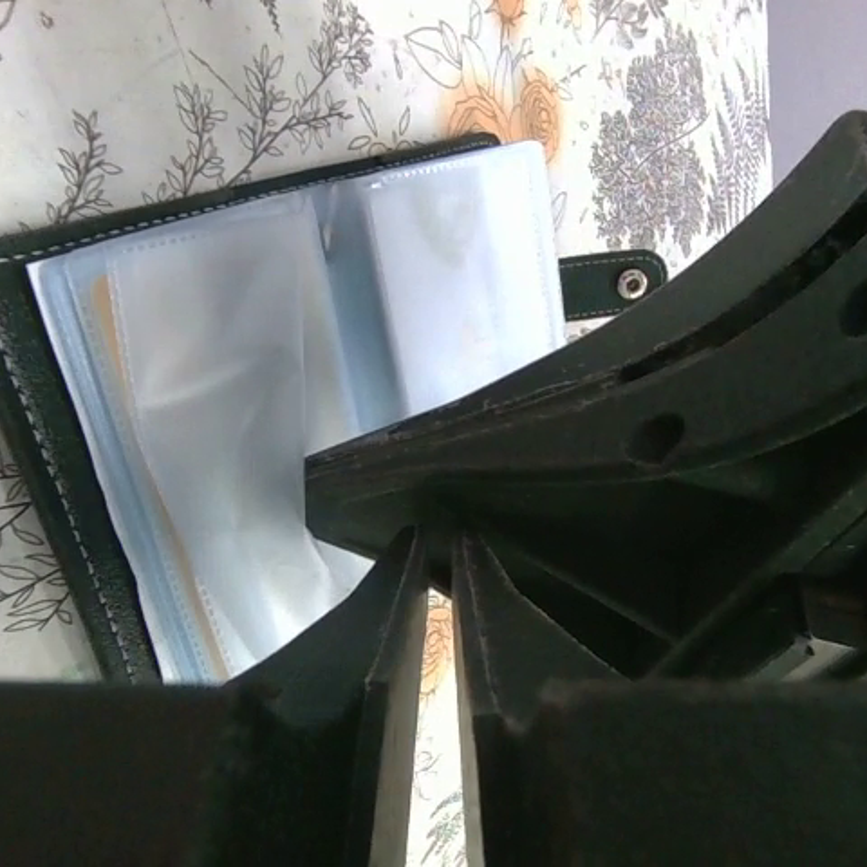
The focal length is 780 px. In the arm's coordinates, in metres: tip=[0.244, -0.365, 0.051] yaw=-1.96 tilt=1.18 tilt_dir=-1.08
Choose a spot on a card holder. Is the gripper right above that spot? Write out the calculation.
Card holder: pixel (73, 344)
Going straight down, the gripper lands at: (440, 539)
Gap right in the image ≈ -0.050 m
Gap up in the image ≈ 0.036 m
Image right, in the arm's axes = (cos(yaw), sin(yaw)) = (cos(-1.96), sin(-1.96)) = (-0.379, -0.925)
Image up, in the arm's axes = (-sin(yaw), cos(yaw)) = (0.925, -0.379)
Move = gap right × image right + gap up × image up = -0.050 × (-0.379, -0.925) + 0.036 × (0.925, -0.379) = (0.052, 0.033) m
Target = tip + move = (0.244, -0.365) + (0.052, 0.033) = (0.296, -0.332) m
Length of the move = √(0.052² + 0.033²) = 0.062 m
Lined up (within 0.02 m)? 0.062 ≥ 0.02, so no
